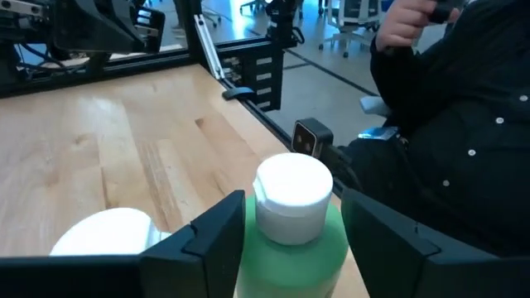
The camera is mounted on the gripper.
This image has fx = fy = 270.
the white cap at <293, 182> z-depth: 9.7 cm
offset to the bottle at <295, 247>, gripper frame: right 0.0 cm / down 1.2 cm / back 1.5 cm
